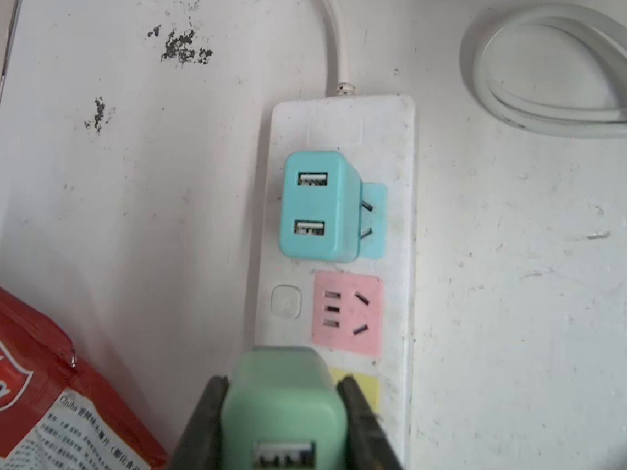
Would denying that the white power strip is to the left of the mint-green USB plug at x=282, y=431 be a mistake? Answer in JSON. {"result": "no"}
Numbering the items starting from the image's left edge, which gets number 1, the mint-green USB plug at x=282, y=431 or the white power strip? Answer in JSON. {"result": "the mint-green USB plug"}
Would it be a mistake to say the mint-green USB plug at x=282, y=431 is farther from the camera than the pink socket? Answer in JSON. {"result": "yes"}
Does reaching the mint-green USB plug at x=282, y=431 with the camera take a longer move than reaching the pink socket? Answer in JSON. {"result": "no"}
